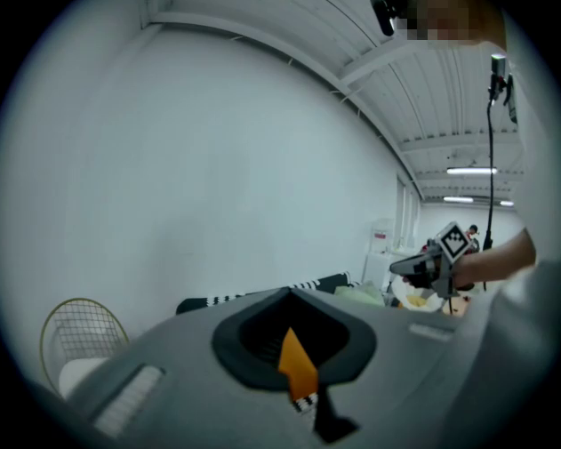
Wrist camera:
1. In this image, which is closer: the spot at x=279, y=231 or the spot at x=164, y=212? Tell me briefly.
Closer: the spot at x=164, y=212
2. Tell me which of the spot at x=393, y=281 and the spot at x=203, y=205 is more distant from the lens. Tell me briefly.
The spot at x=393, y=281 is further.
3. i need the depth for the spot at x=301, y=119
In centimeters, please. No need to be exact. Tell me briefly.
Looks like 113cm.
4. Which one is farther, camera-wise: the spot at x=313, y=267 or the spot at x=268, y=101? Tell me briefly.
The spot at x=313, y=267 lies farther out.
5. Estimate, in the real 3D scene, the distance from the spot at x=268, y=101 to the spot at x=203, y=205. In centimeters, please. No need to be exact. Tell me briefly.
That's roughly 107cm.
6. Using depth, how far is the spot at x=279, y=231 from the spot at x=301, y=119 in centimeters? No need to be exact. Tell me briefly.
Close to 114cm.
